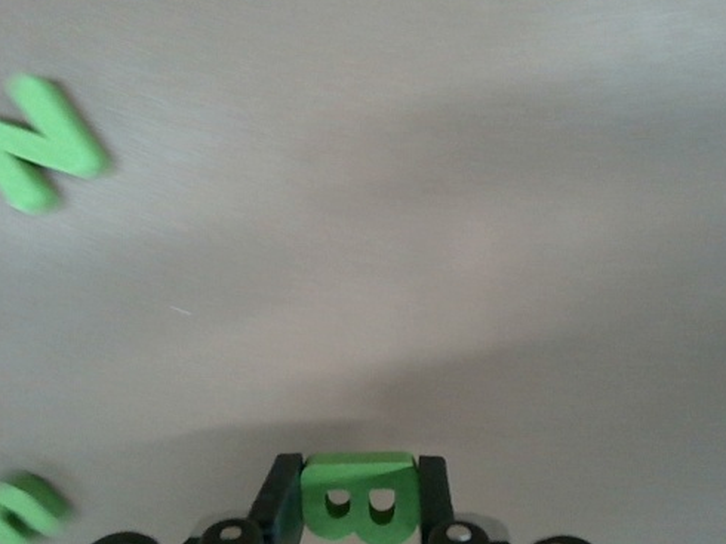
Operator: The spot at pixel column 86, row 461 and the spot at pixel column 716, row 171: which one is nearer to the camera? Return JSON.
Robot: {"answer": "spot at pixel column 716, row 171"}
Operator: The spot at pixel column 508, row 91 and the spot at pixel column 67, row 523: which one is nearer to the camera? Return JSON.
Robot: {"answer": "spot at pixel column 508, row 91"}
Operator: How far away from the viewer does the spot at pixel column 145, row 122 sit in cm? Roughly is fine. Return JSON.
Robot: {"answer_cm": 18}
